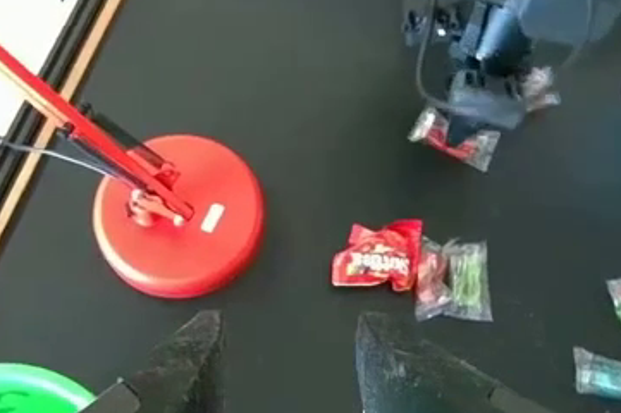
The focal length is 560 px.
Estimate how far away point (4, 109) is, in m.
0.520
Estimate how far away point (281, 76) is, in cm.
56.3
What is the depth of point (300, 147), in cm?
53.4
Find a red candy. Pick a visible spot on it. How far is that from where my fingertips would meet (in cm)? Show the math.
Where the fingertips would meet: pixel (297, 341), depth ≈ 11.0 cm
Red candy: pixel (377, 258), depth ≈ 47.6 cm
Ahead = object depth - fingertip depth = 47.6 - 11.0 = 36.6 cm
Right of the fingertips ≈ 10.2 cm
Down from the fingertips ≈ -0.6 cm
Straight-line distance = sqrt(ahead^2 + right^2 + down^2) = sqrt(36.6^2 + 10.2^2 + (-0.6)^2) = 38.0 cm
